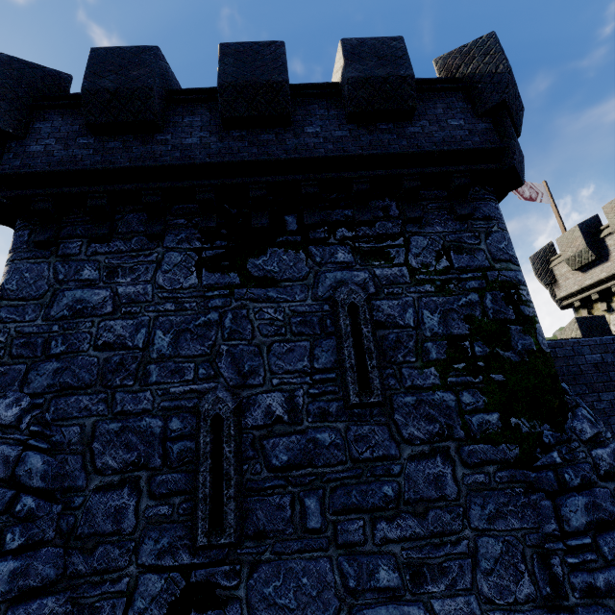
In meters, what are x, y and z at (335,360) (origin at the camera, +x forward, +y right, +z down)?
(5.17, 0.48, 0.90)

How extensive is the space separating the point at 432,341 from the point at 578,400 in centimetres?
271

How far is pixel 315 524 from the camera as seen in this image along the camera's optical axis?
4.39 metres

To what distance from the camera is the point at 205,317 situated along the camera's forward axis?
539 centimetres

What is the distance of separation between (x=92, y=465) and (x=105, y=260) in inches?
136

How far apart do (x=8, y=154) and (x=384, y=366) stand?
808cm

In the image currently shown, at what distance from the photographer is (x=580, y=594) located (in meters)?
4.05

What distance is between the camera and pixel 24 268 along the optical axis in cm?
564

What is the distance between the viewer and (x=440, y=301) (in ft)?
18.2

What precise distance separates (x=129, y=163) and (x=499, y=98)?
7.37 metres

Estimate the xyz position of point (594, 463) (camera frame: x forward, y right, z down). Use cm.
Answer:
(468, 437, 238)

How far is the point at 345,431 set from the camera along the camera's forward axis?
481 centimetres

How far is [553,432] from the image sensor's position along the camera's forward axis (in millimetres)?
4852

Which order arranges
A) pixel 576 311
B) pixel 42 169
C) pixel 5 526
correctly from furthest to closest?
pixel 576 311 → pixel 42 169 → pixel 5 526

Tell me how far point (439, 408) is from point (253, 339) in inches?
128

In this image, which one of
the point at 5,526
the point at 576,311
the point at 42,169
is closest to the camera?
the point at 5,526

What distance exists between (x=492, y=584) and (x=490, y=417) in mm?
2187

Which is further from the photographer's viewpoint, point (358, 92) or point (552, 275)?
point (552, 275)

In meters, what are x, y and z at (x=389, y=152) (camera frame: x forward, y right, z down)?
(5.98, 1.60, -3.02)

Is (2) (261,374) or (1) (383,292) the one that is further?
(1) (383,292)

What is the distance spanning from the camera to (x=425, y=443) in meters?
4.77

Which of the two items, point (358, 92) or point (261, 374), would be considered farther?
point (358, 92)

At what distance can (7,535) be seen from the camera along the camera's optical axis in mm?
3998
